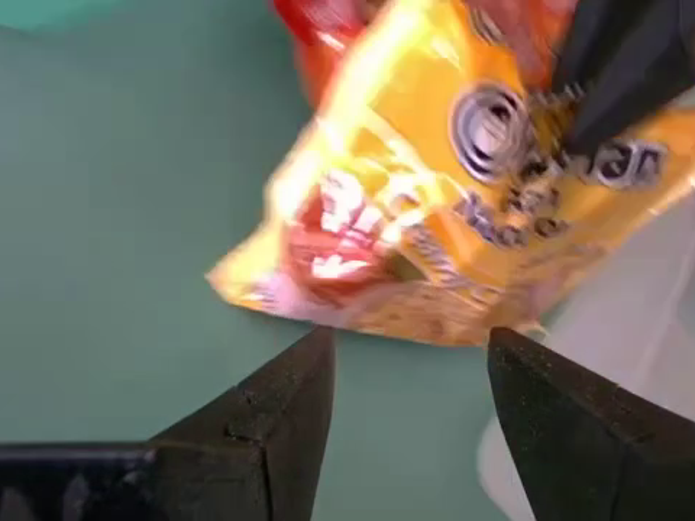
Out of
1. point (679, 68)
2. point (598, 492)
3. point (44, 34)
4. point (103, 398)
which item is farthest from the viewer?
point (44, 34)

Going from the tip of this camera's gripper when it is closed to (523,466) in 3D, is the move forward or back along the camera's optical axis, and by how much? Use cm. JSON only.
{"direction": "back", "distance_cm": 2.3}

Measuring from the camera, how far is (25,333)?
5.44 inches

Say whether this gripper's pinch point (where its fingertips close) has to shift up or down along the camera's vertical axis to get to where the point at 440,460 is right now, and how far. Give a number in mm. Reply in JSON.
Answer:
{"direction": "down", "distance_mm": 59}

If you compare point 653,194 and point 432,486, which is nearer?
point 653,194

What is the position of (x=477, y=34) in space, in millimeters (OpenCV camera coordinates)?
(30, -53, 109)

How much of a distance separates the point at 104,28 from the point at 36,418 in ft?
0.436

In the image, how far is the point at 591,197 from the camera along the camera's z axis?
128mm

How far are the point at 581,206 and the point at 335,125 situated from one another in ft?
0.240

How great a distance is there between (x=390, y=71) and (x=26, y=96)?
0.123 meters

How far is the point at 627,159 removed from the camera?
123 mm

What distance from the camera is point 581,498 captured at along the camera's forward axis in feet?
0.218

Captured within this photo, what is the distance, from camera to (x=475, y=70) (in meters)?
0.110

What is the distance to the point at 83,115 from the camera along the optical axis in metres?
0.161

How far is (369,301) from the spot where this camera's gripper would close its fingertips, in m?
0.028

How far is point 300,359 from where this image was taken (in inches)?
3.40

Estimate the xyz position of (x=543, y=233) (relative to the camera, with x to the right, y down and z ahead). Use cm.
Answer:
(5.6, -0.8, 13.2)

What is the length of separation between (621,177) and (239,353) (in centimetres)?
13.0

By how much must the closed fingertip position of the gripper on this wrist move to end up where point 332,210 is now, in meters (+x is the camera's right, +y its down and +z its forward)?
(-0.019, -0.033, 0.012)

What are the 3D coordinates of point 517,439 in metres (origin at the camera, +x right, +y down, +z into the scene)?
(0.033, 0.034, 0.088)

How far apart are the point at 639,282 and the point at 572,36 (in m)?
0.190

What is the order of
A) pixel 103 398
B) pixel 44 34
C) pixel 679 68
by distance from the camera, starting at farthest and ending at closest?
pixel 44 34, pixel 103 398, pixel 679 68

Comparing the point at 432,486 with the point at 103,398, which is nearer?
the point at 103,398

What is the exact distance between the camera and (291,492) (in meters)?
0.071

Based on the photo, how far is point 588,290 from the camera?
0.789ft

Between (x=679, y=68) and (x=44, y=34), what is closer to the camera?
(x=679, y=68)
